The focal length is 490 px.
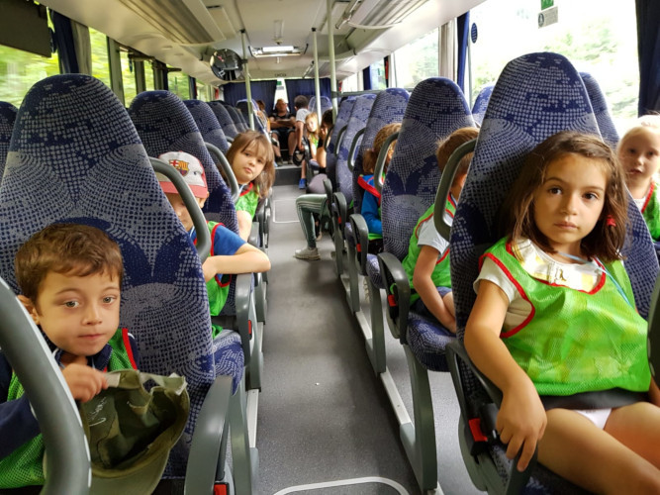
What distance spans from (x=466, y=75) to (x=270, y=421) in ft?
14.3

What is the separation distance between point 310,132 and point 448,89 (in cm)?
549

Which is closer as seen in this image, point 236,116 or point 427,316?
point 427,316

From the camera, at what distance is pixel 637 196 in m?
1.78

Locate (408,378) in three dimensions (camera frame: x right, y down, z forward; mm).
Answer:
(383, 643, 2387)

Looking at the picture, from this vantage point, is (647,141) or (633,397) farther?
(647,141)

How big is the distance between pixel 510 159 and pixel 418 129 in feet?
3.04

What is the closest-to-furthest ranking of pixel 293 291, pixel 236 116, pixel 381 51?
pixel 293 291
pixel 236 116
pixel 381 51

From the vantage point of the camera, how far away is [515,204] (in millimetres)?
1083

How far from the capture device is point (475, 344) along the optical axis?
0.99 m

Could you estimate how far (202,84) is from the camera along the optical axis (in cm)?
1414

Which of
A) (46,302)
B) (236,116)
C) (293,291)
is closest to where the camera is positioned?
(46,302)

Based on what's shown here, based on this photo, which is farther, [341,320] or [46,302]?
[341,320]

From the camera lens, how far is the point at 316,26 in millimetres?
7734

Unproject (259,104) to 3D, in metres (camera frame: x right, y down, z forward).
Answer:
(-1.54, -3.13, 10.66)

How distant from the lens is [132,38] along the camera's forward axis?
16.4 feet

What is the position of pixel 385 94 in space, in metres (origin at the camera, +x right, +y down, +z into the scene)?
(0.33, -0.91, 2.88)

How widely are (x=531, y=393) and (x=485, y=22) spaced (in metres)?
4.62

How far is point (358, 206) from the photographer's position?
9.36 feet

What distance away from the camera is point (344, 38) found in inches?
322

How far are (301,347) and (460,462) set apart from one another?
122cm

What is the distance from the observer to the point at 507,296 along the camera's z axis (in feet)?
3.38

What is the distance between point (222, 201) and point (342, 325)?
1347mm
